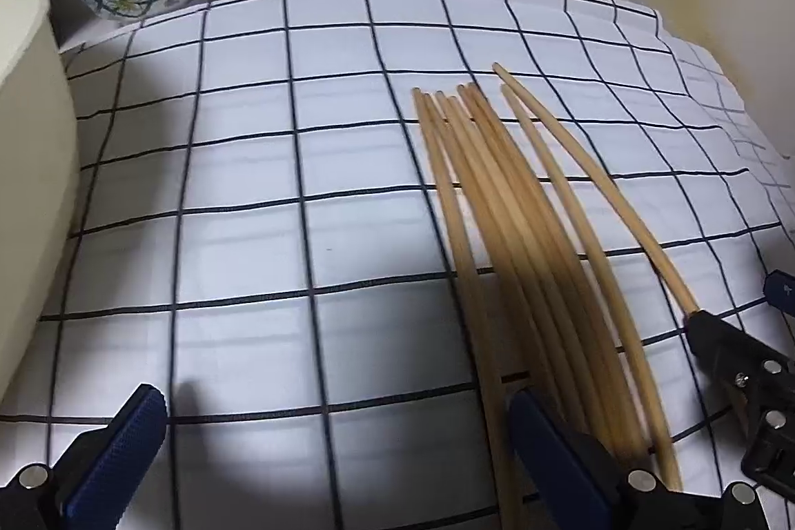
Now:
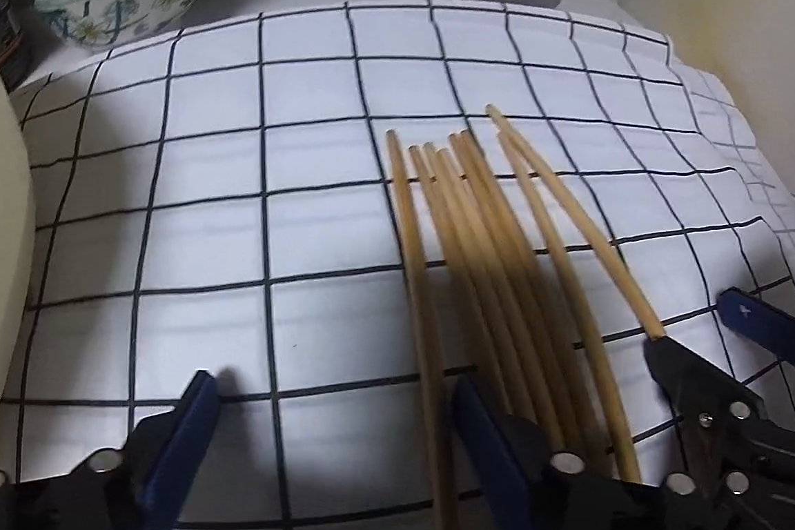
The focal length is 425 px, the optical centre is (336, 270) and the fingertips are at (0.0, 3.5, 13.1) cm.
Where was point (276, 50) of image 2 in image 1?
[300, 17]
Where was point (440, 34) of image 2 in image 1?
[446, 5]
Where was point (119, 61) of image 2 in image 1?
[153, 28]
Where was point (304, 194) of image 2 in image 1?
[332, 130]
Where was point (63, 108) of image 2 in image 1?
[100, 69]
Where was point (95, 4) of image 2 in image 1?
out of view
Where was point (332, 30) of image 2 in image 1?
[350, 1]
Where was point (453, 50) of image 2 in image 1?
[458, 18]
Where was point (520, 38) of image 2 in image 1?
[518, 10]
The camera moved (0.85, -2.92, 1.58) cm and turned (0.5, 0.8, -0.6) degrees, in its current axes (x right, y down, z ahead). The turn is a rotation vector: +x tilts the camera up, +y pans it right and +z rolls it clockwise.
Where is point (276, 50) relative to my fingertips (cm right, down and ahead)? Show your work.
Match in image 1: (300, 17)
Lens distortion: too large to triangulate
Depth by eye ≈ 19.3 cm
Right of the camera ≈ -3.0 cm
Down from the camera ≈ -11.2 cm
Offset = (right, down, depth) - fingertips = (-3.0, -11.2, 19.3) - (0.0, 3.5, 13.1) = (-3.0, -14.7, 6.2) cm
Between the fingers? no
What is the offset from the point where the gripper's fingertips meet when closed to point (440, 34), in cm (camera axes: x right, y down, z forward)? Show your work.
Match in image 1: (446, 5)
Lens distortion: too large to triangulate
Depth by eye ≈ 20.1 cm
Right of the camera ≈ 5.7 cm
Down from the camera ≈ -12.8 cm
Offset = (right, down, depth) - fingertips = (5.7, -12.8, 20.1) - (0.0, 3.5, 13.1) = (5.7, -16.3, 7.0) cm
Between the fingers? no
